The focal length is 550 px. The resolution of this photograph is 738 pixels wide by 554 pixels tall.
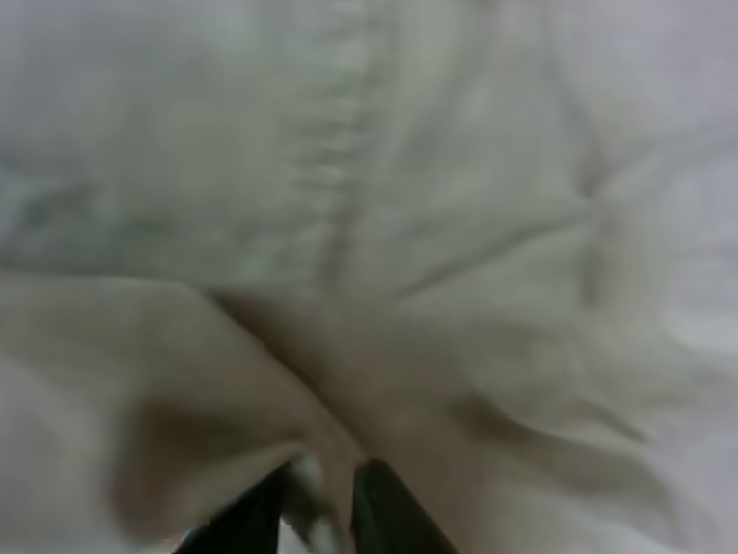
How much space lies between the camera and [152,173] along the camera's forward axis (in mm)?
192

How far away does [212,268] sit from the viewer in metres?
0.20

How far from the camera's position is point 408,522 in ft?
0.23

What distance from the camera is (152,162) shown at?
19.2 centimetres

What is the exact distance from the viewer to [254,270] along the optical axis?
0.644 feet

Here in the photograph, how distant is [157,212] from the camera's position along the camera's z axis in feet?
0.63

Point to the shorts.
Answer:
(336,236)

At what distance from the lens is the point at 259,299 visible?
197 millimetres

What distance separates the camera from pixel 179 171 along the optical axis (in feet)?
0.63
